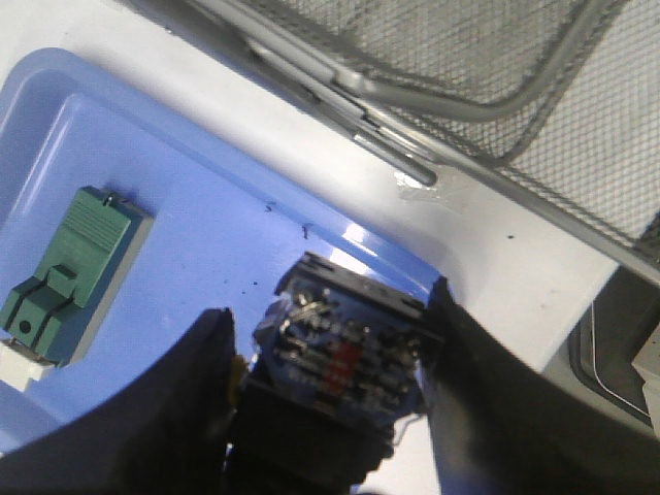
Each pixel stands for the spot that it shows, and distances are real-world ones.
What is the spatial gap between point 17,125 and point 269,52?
0.233m

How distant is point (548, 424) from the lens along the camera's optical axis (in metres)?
0.072

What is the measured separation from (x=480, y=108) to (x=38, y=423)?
0.366 m

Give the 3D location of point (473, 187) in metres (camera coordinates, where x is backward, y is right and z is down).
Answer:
(-0.312, 0.088, -0.023)

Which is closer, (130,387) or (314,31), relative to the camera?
(130,387)

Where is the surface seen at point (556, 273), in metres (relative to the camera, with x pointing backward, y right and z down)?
(-0.306, 0.135, 0.030)

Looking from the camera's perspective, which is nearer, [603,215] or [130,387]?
[130,387]

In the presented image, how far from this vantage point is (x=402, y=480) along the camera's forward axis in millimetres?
332

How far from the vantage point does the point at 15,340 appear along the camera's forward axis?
0.336 metres

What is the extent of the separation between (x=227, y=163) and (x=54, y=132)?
145mm

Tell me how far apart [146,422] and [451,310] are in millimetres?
68

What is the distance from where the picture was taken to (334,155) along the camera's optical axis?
1.072ft

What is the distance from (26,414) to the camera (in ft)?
1.202

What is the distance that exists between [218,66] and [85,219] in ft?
0.431

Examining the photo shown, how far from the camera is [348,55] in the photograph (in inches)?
7.70

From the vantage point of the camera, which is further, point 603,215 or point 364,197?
point 364,197

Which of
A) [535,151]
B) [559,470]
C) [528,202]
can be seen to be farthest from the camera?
[535,151]

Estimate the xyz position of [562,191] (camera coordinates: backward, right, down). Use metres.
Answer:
(-0.201, 0.092, -0.013)

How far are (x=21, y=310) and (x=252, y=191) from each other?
16.2 centimetres

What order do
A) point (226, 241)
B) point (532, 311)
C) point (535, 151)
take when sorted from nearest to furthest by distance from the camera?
point (535, 151), point (532, 311), point (226, 241)

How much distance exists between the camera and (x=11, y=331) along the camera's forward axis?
32.2 cm

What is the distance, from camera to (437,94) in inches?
7.84

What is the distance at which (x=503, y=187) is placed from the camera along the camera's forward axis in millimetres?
186
